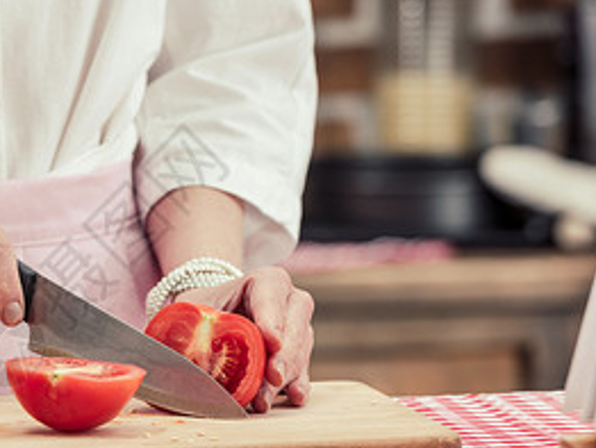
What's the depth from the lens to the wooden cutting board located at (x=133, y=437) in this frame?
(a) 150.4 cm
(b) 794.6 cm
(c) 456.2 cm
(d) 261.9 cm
(a) 150.4 cm
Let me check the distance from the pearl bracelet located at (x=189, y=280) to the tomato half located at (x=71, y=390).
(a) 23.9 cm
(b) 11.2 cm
(a) 23.9 cm
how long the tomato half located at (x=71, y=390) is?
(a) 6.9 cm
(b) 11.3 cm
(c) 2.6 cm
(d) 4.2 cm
(a) 6.9 cm
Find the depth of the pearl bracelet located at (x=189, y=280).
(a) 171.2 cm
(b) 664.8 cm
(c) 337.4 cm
(a) 171.2 cm
